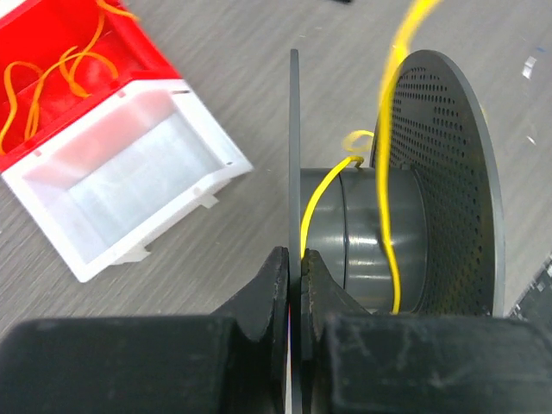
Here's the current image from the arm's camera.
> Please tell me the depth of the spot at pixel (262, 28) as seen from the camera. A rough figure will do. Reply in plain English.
In camera coordinates, the spot at pixel (262, 28) has a depth of 17 in.
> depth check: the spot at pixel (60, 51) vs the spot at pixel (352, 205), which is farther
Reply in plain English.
Between the spot at pixel (60, 51) and the spot at pixel (352, 205), the more distant from the lens is the spot at pixel (60, 51).
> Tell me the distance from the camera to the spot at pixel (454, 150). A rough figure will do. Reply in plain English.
The scene depth at the spot at pixel (454, 150) is 5 in.
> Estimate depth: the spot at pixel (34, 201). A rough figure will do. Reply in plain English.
The spot at pixel (34, 201) appears at a camera distance of 13 in.
